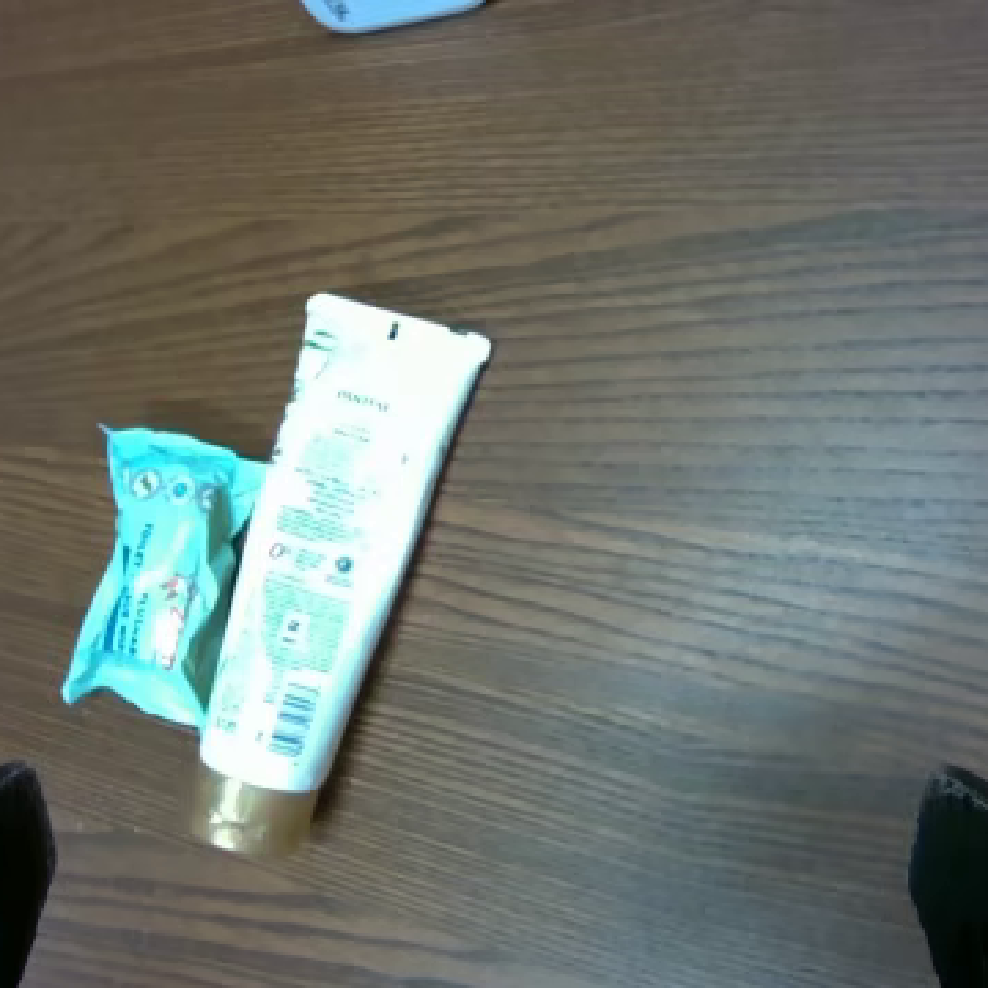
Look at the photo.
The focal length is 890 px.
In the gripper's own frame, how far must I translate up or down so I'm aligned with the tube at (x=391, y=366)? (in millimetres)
31 millimetres down
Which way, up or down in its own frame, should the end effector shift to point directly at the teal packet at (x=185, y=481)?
Down
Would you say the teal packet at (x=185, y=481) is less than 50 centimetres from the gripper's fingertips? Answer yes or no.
Yes
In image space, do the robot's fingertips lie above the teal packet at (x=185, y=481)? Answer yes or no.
No
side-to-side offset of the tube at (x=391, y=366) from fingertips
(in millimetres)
36 millimetres left
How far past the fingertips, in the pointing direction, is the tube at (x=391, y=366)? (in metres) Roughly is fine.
Roughly 0.27 metres
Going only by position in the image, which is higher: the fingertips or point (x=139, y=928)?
The fingertips
